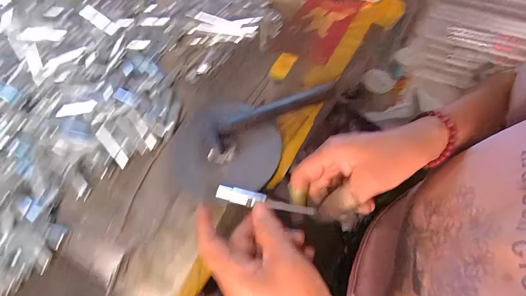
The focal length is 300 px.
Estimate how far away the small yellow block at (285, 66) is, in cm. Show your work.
Edges: (291, 53), (273, 79)
Real size: about 4.4 cm
Size in pixels = sqrt((291 - 273)^2 + (79 - 53)^2) = 32 px
Depth = focal length * real size / size in pixels = 300 * 4.4 / 32 = 41.2 cm
